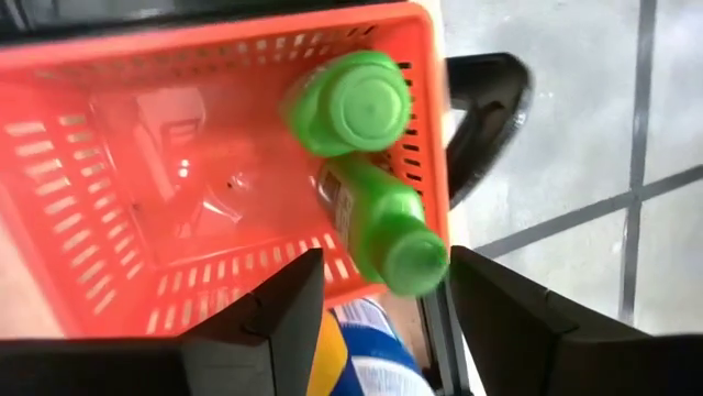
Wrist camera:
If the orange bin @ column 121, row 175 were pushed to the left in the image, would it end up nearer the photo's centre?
no

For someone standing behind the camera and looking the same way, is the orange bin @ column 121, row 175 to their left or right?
left

